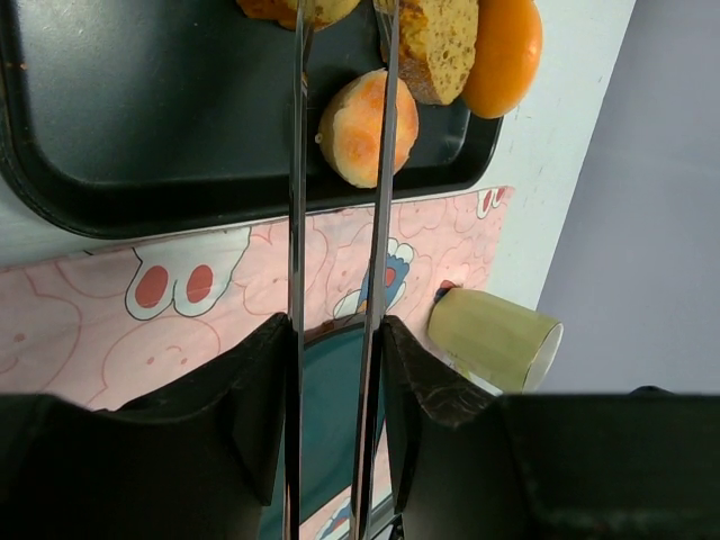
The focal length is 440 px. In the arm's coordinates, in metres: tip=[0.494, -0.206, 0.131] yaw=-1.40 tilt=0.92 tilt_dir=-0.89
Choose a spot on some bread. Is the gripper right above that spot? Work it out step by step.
Bread: pixel (351, 123)
Where the gripper would land: (173, 239)
Gap right in the image: about 0.095 m
Gap up in the image: about 0.045 m
Image right, in the arm's axes = (cos(yaw), sin(yaw)) = (cos(-1.40), sin(-1.40)) = (0.170, -0.985)
Image up, in the arm's axes = (-sin(yaw), cos(yaw)) = (0.985, 0.170)
Move = gap right * image right + gap up * image up = 0.095 * (0.170, -0.985) + 0.045 * (0.985, 0.170) = (0.060, -0.086) m
New position = tip + move = (0.494, -0.206) + (0.060, -0.086) = (0.554, -0.292) m
Distance to move = sqrt(0.060^2 + (-0.086)^2) = 0.105 m
Lined up (within 0.02 m)? 0.105 >= 0.02, so no
